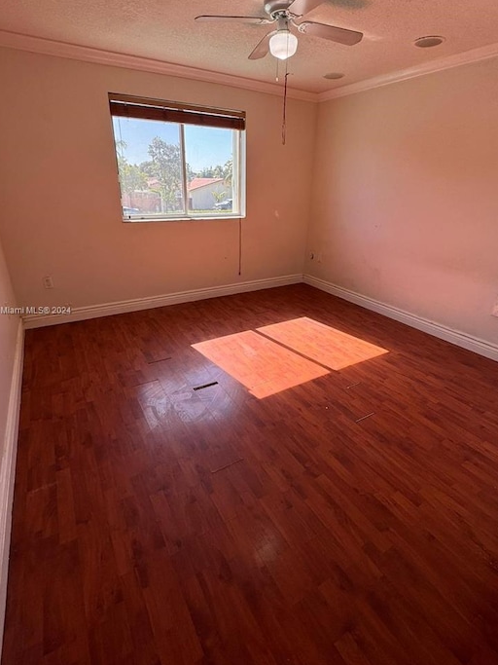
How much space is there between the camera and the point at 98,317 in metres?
3.48

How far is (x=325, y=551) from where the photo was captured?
1.39m

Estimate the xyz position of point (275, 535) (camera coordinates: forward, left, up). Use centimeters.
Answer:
(145, -12, -85)

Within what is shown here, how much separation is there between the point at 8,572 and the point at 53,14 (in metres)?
3.06

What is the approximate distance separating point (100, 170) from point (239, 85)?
172cm

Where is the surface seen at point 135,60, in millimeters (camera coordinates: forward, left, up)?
(2757, 997, 2397)

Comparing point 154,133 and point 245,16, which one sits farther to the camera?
point 154,133

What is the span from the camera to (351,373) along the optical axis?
8.55ft

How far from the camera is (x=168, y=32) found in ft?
7.29

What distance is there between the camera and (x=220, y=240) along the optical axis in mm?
3873

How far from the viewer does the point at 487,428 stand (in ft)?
6.72

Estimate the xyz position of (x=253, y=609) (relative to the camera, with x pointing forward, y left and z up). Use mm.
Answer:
(1220, -17, -965)

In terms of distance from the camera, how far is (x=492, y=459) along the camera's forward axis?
183 cm

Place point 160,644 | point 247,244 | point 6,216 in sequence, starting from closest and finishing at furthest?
point 160,644, point 6,216, point 247,244

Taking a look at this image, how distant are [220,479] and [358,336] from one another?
6.75ft

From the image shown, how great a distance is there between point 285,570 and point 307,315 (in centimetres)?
261

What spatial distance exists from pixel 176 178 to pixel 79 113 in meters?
0.99

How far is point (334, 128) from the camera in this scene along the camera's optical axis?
3.74 m

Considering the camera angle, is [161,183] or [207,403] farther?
[161,183]

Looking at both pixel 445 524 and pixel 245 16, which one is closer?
pixel 445 524

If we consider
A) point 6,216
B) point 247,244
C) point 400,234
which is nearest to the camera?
point 6,216

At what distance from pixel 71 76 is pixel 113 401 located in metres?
2.70

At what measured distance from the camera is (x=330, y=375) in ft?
8.46
